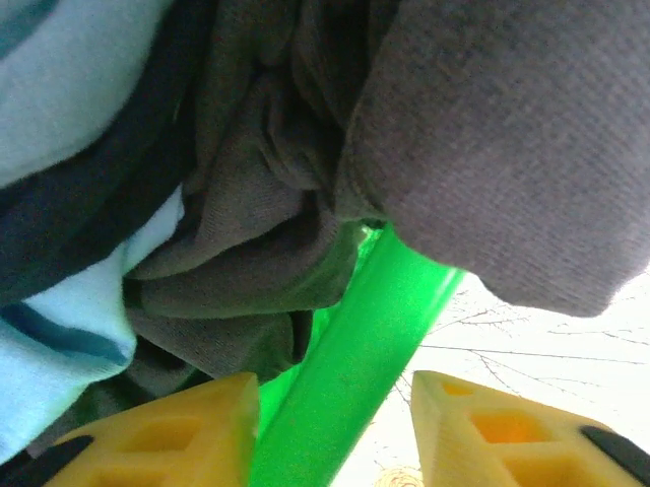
* **distant one of the spot at column 463, row 368, the spot at column 549, row 437:** spot at column 463, row 368
* **foreground pick, the spot at column 214, row 405 vs the spot at column 385, row 451:** spot at column 214, row 405
* **the spot at column 477, row 377 observed depth (cm):** 16.1
* **the spot at column 64, row 354 observed depth (cm):** 10.2
* **the spot at column 181, row 404 z-depth (cm):** 7.4
